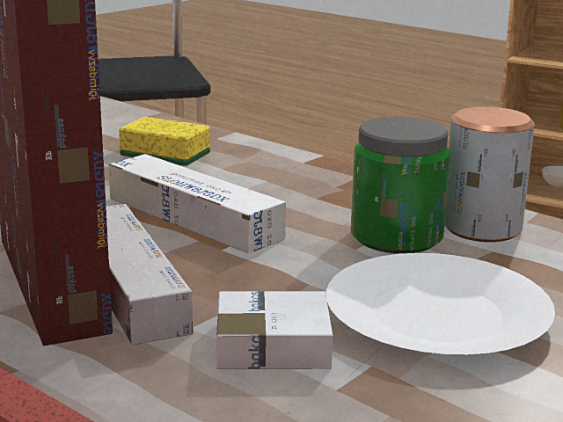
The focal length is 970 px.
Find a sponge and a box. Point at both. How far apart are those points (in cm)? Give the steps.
Sponge: pixel (165, 140), depth ≈ 107.8 cm
Box: pixel (274, 331), depth ≈ 66.8 cm
Offset in the image plane ≈ 20.3 cm
Depth offset = 107.8 - 66.8 = 41.0 cm
Straight-line distance = √(offset in the image plane² + depth offset²) = √(20.3² + 41.0²) = 45.8 cm
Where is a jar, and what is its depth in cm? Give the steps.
Location: (400, 185)
Edges: (397, 253), (403, 117)
Apparent size = √((403 - 397)² + (253 - 117)²) = 136 px
Real size ≈ 12.5 cm
Distance from the camera = focal length × real size / apparent size = 970 × 12.5 / 136 = 89.2 cm
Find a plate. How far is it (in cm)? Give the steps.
Location: (440, 303)
Edges: (326, 291), (554, 315)
Apparent size = √((554 - 326)² + (315 - 291)²) = 229 px
Real size ≈ 17.1 cm
Distance from the camera = focal length × real size / apparent size = 970 × 17.1 / 229 = 72.4 cm
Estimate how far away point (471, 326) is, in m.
0.728
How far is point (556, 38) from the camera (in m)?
2.321
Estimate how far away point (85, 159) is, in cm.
66.2
